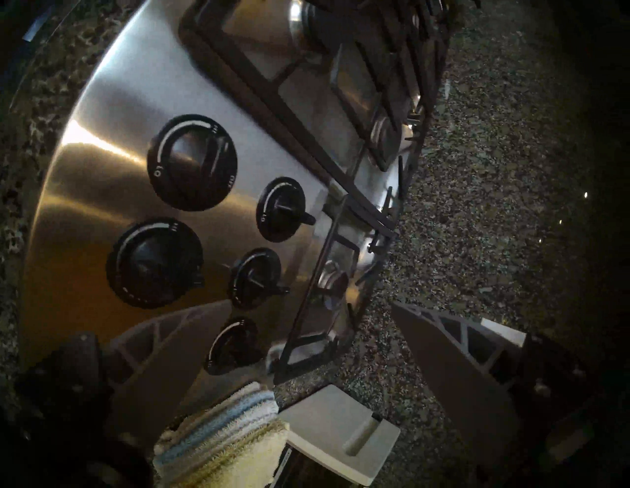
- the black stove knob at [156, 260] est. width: 2.7 in
